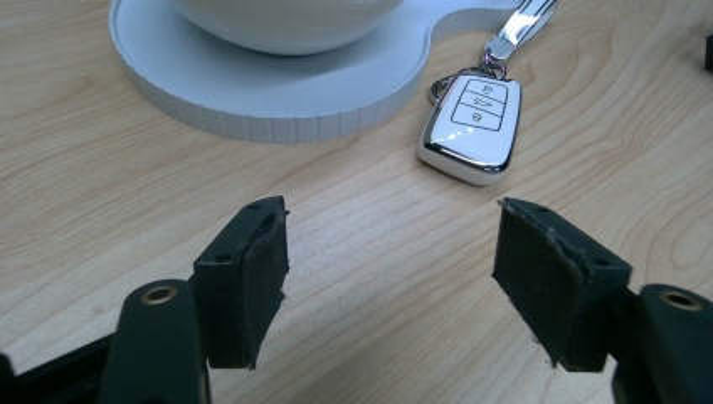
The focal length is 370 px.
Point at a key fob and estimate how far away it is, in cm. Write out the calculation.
Location: (466, 143)
Endpoints: (432, 110), (513, 140)
Apparent size = √((513 − 432)² + (140 − 110)²) = 86 px
Actual size ≈ 3.9 cm
Distance = focal length × actual size / apparent size = 370 × 3.9 / 86 = 16.8 cm
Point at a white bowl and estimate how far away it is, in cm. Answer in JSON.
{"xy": [281, 27], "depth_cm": 14.2}
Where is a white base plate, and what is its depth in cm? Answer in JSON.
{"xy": [246, 95], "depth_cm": 16.4}
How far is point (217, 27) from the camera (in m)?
0.150
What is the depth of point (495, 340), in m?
0.130
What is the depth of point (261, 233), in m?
0.080
